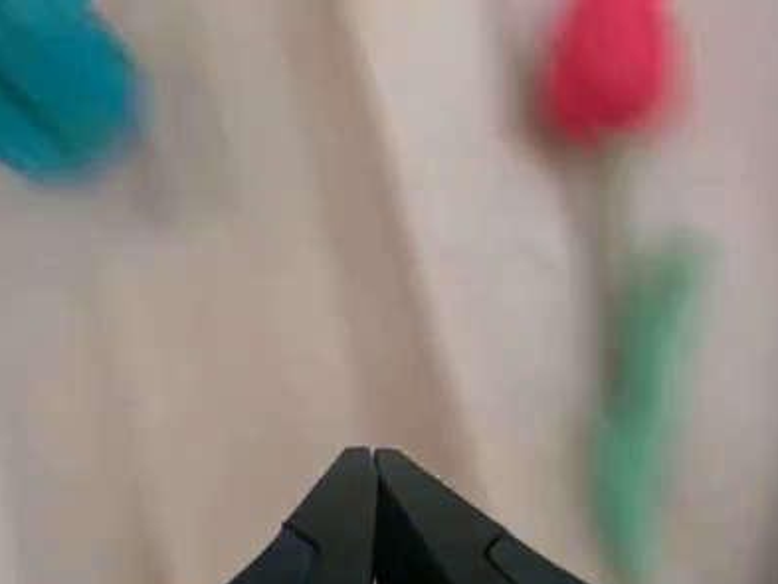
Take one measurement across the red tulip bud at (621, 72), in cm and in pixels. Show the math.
Real size ≈ 3.0 cm
Endpoints: (545, 72), (678, 72)
Size in the image = 678 - 545 = 133 px
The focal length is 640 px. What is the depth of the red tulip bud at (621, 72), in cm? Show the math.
Depth = focal length · real size / size in the image = 640 · 3.0 / 133 = 14.4 cm
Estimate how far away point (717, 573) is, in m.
0.165
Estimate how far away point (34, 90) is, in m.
0.160
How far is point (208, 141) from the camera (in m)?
0.194
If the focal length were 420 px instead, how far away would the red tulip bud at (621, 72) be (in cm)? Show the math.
Depth = focal length · real size / size in the image = 420 · 3.0 / 133 = 9.5 cm
